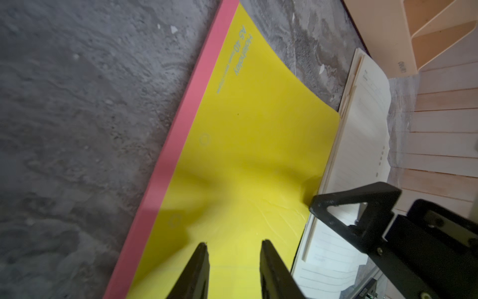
Relative to where the hand is now, is the desk organizer located at [383, 43] left or right? right
So how far away from us is the desk organizer located at [383, 43] in this picture (metres)? Round it. Just the number. 0.22
